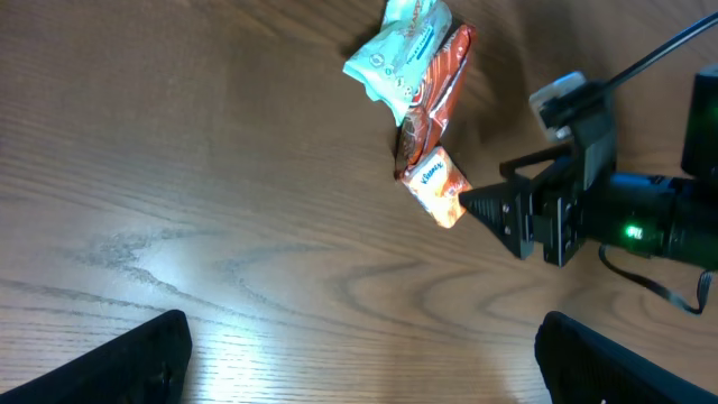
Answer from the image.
is the red wrapper seen at (x=434, y=100) thinner than 3 inches across
Yes.
What's the distance between the orange-and-white packet seen at (x=434, y=181) and the red wrapper seen at (x=434, y=100)?
3.2 inches.
Give me the longest visible dimension of the red wrapper seen at (x=434, y=100).
6.4 inches.
